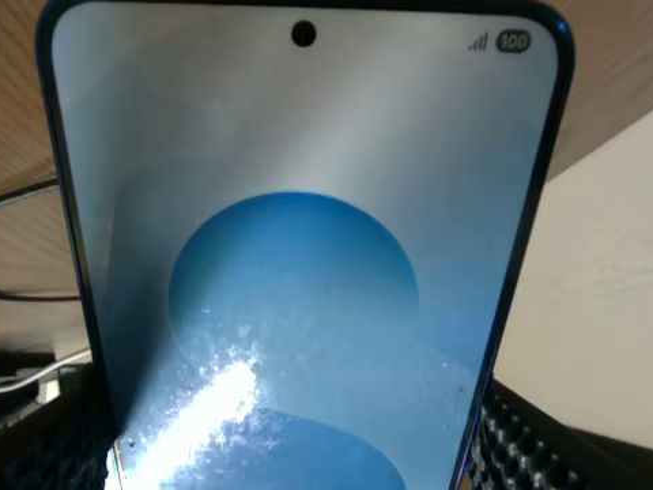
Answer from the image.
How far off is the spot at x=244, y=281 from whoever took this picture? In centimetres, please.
7.7 cm
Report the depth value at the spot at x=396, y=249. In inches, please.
3.0 in
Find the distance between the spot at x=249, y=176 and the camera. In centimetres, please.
7.0 cm
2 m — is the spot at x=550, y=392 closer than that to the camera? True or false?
true
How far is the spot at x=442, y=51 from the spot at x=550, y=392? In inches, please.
33.5 in
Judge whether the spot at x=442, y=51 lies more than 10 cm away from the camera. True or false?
false
